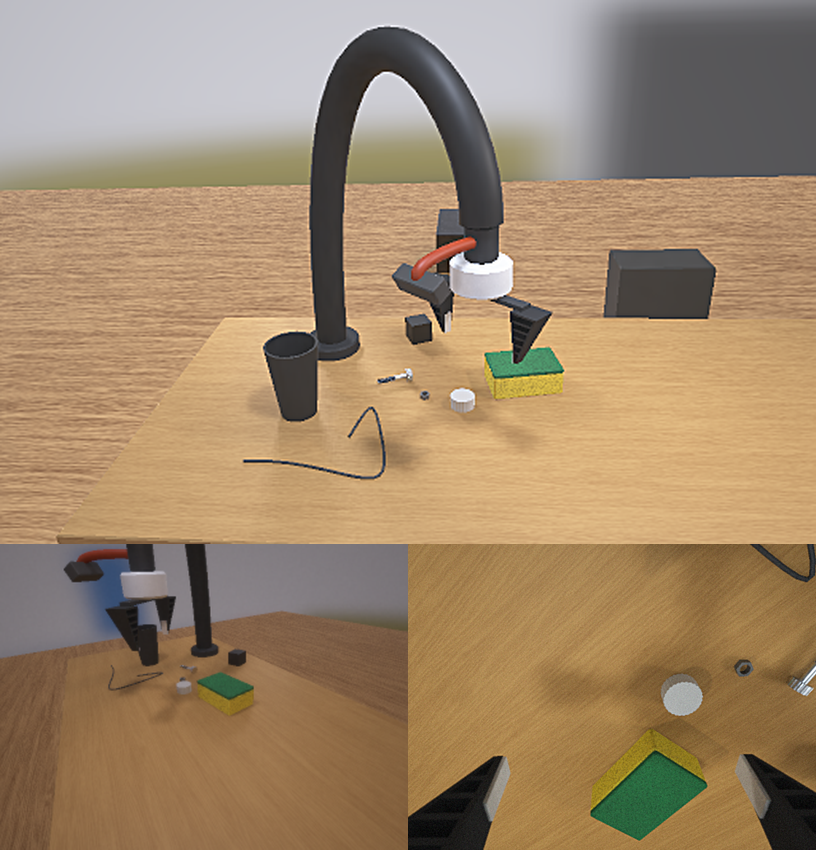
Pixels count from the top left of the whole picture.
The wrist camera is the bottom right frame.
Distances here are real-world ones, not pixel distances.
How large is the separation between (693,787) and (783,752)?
109 millimetres

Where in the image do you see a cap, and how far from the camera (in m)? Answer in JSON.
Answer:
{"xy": [681, 694], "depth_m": 0.250}

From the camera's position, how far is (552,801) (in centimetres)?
33.6

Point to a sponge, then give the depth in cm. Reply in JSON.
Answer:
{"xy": [646, 785], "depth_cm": 26.9}

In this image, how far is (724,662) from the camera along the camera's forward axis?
0.253m

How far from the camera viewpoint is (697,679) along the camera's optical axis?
0.858 ft

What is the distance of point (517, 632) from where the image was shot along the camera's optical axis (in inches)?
9.46

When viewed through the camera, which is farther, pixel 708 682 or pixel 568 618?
pixel 708 682

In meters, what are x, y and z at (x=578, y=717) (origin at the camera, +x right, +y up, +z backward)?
(-0.032, -0.019, -0.280)

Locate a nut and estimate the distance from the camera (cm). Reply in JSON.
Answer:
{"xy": [744, 671], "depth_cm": 25.5}

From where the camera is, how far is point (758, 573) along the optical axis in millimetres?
219

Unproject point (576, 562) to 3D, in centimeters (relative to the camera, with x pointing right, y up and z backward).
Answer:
(-2.6, 9.9, -21.5)

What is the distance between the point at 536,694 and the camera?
268 millimetres

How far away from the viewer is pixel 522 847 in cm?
37.6

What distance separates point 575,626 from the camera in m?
0.238

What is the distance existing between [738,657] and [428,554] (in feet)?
0.842

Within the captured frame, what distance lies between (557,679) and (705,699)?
5.39 inches

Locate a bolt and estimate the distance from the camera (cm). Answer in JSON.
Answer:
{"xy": [814, 667], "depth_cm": 24.3}

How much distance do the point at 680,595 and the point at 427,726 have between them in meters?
0.265
